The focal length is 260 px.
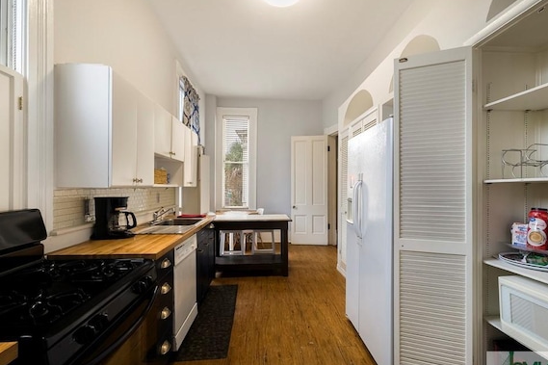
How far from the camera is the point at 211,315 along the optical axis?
253cm

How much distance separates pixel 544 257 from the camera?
1356 millimetres

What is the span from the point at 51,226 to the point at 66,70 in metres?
0.92

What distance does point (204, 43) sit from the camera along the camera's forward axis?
358 cm

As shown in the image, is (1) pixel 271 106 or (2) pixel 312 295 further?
(1) pixel 271 106

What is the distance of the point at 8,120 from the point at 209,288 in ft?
8.35

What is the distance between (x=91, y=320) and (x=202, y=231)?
1861 mm

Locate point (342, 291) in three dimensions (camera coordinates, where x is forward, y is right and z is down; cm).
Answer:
(313, 84, 134)

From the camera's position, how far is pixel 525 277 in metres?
1.37

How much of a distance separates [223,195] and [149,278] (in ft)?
14.5

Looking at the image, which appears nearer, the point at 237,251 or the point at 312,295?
the point at 312,295

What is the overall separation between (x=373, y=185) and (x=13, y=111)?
2134mm

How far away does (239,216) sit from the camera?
3945 millimetres

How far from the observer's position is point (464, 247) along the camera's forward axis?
1495 mm

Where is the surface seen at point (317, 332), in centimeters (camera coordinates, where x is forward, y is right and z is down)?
(224, 38, 133)

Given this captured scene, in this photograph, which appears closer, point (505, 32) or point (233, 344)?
point (505, 32)

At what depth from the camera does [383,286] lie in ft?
5.61

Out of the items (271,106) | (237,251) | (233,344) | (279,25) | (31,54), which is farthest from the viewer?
(271,106)

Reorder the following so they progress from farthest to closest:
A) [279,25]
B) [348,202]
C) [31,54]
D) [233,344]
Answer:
[279,25]
[348,202]
[233,344]
[31,54]

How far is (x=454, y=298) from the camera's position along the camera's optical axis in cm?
152

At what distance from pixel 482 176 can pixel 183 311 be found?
2.28 metres

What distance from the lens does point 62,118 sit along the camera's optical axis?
156 cm

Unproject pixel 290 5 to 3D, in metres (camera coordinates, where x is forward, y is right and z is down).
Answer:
(2.70, 0.17, -1.83)
